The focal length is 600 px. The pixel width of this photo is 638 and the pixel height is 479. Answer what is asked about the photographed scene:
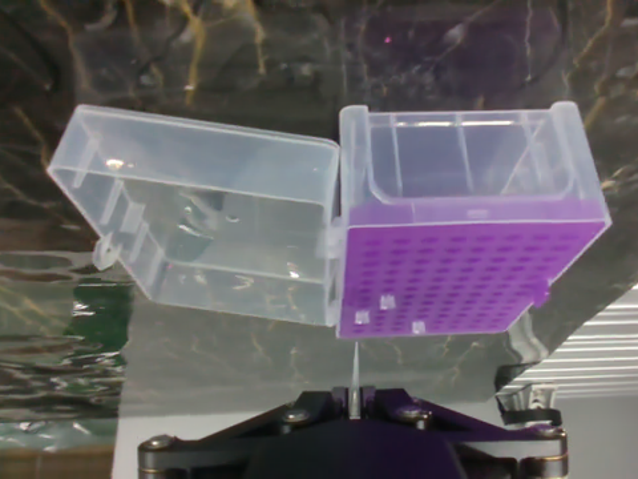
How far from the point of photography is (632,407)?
773mm

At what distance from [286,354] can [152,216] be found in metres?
0.25

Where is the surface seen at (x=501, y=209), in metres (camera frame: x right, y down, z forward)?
(0.055, -0.009, 0.178)

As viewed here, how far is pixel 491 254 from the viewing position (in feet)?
0.65

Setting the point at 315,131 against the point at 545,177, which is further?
the point at 315,131

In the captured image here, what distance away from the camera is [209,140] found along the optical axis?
0.19 meters

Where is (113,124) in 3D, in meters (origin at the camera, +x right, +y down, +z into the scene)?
(-0.064, -0.036, 0.193)

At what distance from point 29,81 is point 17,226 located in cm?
10.5

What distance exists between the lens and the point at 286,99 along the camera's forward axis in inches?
7.60

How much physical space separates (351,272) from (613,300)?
26.2 centimetres

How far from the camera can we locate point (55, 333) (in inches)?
16.22

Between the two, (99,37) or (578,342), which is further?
(578,342)

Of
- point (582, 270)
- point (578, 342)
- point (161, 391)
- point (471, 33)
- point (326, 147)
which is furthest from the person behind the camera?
point (161, 391)

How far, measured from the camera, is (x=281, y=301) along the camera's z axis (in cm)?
29.6

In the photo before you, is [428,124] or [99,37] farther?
[428,124]

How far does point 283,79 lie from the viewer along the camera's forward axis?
184 millimetres

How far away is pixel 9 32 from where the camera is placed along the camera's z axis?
0.17m

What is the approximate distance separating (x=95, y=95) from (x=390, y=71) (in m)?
0.09

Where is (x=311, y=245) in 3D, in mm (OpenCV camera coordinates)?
(-3, 3, 288)

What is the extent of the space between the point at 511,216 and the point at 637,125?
0.238 ft

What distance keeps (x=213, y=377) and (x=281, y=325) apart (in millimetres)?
165

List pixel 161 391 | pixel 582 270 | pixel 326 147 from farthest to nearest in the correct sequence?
pixel 161 391, pixel 582 270, pixel 326 147

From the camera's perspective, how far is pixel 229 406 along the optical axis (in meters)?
0.69
